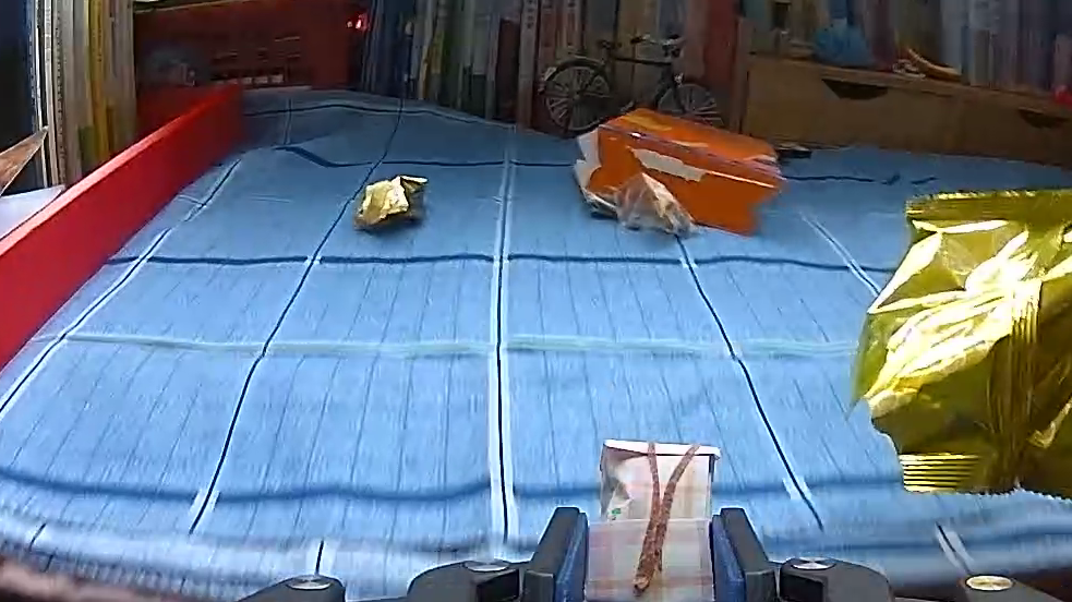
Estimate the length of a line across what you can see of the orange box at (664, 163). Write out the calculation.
True size ≈ 14.8 cm
Endpoints: (578, 140), (775, 193)
Size in the image = sqrt((775 - 578)^2 + (193 - 140)^2) = 204 px
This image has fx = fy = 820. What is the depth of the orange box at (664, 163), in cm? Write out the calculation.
Distance from the camera = focal length * true size / size in the image = 820 * 14.8 / 204 = 59.5 cm
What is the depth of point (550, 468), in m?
0.30
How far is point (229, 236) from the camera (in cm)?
46.1
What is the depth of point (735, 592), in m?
0.11
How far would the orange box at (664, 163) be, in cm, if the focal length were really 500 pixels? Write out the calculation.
Distance from the camera = focal length * true size / size in the image = 500 * 14.8 / 204 = 36.3 cm
